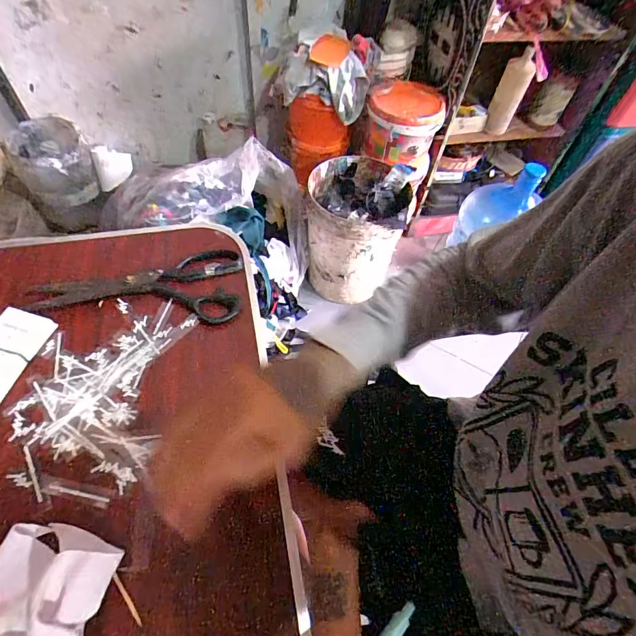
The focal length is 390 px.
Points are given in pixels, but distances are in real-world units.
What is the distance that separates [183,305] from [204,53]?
3.418 feet

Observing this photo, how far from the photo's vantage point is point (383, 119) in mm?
1058

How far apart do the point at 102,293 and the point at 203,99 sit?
100.0cm

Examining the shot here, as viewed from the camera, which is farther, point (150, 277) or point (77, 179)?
point (77, 179)

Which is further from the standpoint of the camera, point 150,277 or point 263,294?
point 263,294

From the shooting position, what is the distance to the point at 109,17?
3.345ft

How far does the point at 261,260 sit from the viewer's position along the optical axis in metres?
1.102

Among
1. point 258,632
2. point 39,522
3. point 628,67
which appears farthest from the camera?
point 628,67

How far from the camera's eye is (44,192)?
1.165m

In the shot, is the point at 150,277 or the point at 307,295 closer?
the point at 150,277

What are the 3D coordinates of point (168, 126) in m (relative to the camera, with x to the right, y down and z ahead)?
(-0.490, -0.629, 1.284)

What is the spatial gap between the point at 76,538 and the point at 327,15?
1532 mm

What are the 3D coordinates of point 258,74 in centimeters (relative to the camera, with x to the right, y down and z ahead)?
(-19.6, -80.6, 129.6)

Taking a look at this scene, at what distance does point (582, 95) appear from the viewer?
1.140m

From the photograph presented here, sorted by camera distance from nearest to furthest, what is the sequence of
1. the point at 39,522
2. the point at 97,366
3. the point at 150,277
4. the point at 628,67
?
the point at 39,522
the point at 97,366
the point at 150,277
the point at 628,67

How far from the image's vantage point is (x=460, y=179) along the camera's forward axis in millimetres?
1315

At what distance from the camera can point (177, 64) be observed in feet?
3.832

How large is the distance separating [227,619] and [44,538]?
167 millimetres

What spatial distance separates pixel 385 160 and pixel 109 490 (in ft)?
3.442

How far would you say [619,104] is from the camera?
1.103 m

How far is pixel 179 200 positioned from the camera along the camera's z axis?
103.0 centimetres

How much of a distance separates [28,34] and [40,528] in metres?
1.239

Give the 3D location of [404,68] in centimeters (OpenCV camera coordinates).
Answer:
(24.3, -70.1, 110.0)
